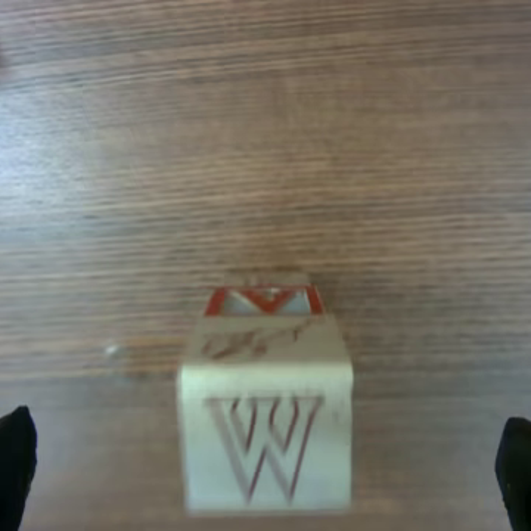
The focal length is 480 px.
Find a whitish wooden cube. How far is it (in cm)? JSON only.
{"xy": [266, 370], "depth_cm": 8.4}
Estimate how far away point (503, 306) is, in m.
0.17
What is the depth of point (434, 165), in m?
0.16
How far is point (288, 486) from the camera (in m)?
0.09
